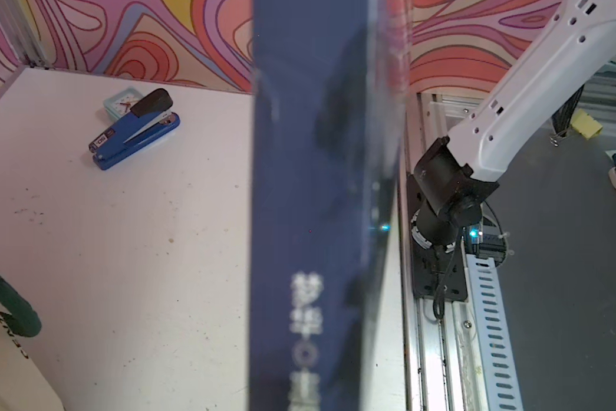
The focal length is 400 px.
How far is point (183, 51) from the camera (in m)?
0.755
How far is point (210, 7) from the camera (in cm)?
68.3
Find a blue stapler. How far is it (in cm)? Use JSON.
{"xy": [148, 121], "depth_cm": 63.0}
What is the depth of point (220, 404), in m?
0.437
